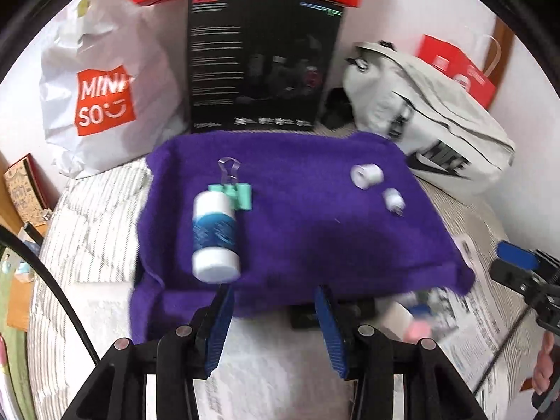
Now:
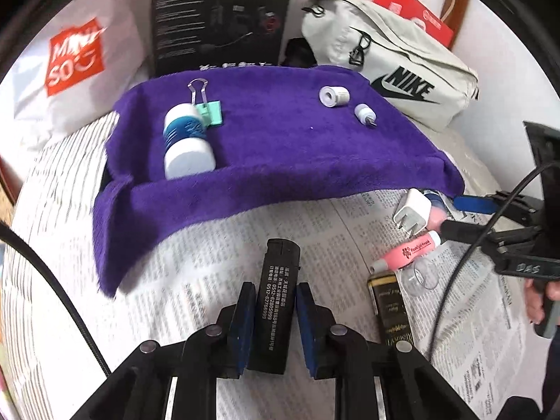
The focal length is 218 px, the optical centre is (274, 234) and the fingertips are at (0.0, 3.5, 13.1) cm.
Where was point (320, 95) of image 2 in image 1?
[352, 174]
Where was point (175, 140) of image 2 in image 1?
[203, 243]
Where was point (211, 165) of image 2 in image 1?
[236, 274]
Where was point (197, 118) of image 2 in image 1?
[225, 214]
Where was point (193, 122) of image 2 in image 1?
[221, 223]
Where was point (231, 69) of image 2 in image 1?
[266, 133]
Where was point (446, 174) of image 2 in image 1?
[459, 274]
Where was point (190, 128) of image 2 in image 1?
[218, 231]
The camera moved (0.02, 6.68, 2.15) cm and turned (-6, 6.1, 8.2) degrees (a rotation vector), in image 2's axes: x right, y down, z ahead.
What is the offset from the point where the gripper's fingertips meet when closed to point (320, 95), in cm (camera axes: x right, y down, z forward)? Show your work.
In image 1: (352, 174)
Lens distortion: too large to triangulate
Estimated depth: about 24.6 cm
Right of the camera: about 6.2 cm
Down from the camera: about -18.8 cm
From the fingertips = (right, down, depth) - fingertips = (6.2, -18.8, 24.6) - (0.0, 3.5, 13.1) = (6.2, -22.3, 11.5) cm
If I closed now, would that point be between the fingertips? no
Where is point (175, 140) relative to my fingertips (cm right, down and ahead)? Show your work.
In image 1: (203, 243)
Lens distortion: too large to triangulate
Estimated depth: about 13.1 cm
Right of the camera: about -7.0 cm
Down from the camera: about -6.6 cm
From the fingertips = (right, down, depth) - fingertips = (-7.0, -6.6, 13.1) - (0.0, 3.5, 13.1) = (-7.0, -10.1, 0.0) cm
If I closed now, would that point be between the fingertips? no
